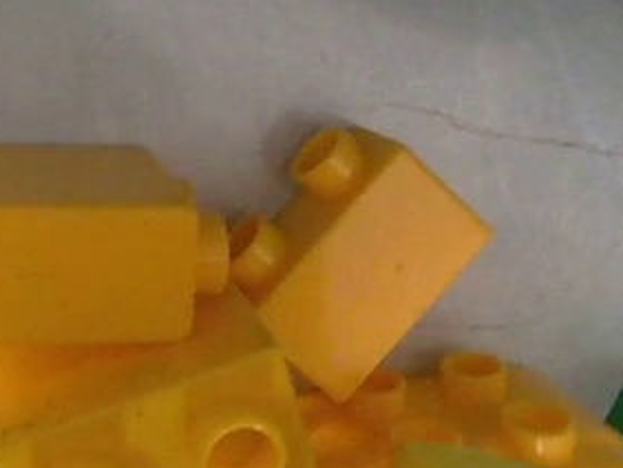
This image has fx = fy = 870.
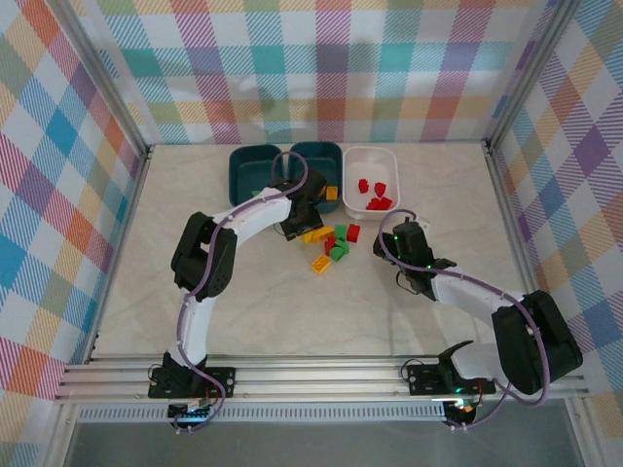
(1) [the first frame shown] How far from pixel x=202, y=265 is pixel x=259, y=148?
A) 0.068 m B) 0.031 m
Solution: B)
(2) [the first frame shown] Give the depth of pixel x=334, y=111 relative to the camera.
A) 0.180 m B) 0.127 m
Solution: B)
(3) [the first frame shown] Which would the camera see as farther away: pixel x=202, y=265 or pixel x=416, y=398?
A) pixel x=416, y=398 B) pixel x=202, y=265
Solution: A)
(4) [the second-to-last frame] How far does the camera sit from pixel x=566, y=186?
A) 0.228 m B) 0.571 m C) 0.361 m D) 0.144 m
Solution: D)
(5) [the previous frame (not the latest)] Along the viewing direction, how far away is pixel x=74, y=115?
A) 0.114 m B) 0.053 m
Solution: A)
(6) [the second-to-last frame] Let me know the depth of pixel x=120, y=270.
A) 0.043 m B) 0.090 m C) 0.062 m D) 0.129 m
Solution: B)
